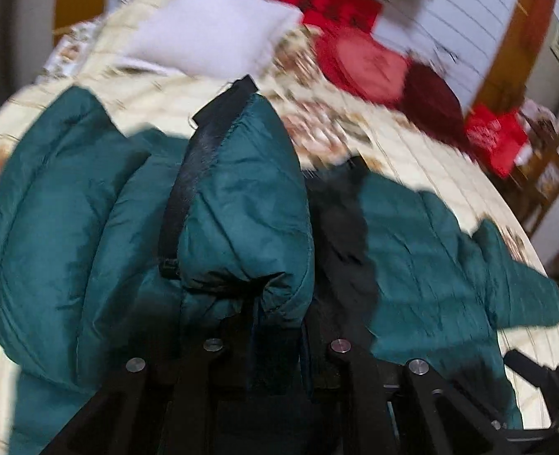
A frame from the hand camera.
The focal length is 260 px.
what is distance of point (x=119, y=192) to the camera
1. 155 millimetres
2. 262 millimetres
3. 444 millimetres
1.
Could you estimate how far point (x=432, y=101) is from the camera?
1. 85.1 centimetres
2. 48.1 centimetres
1.
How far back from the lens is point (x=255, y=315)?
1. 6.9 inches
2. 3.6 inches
2.
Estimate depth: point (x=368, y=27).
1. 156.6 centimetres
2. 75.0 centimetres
2.
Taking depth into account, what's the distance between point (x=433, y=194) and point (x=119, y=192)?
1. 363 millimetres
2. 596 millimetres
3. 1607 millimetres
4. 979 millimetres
1.
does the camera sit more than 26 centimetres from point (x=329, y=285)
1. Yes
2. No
2.
